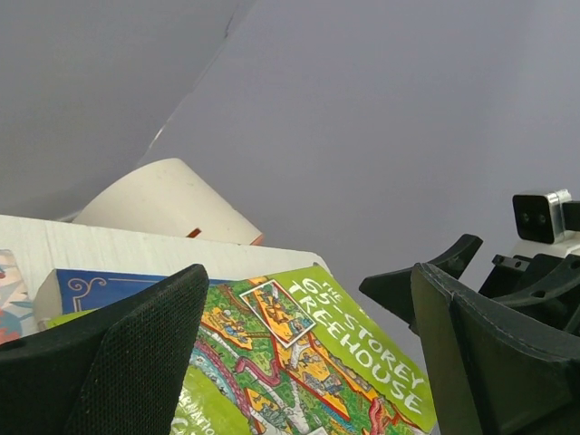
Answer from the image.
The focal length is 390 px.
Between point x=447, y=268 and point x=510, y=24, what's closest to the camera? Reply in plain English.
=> point x=447, y=268
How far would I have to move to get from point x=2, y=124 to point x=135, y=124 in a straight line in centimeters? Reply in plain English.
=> I'd say 23.9 centimetres.
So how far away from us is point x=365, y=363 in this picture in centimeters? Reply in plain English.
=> About 23.7 centimetres.
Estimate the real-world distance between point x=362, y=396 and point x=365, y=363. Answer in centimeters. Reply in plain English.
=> About 3.0 centimetres, straight-line.
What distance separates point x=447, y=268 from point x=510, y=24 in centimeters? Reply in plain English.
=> Estimated: 42.2 centimetres.
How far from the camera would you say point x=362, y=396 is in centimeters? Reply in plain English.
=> It's 20.9 centimetres away.
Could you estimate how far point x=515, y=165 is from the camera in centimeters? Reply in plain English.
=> Close to 59.0 centimetres.
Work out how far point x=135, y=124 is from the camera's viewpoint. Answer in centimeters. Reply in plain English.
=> Approximately 66.2 centimetres.
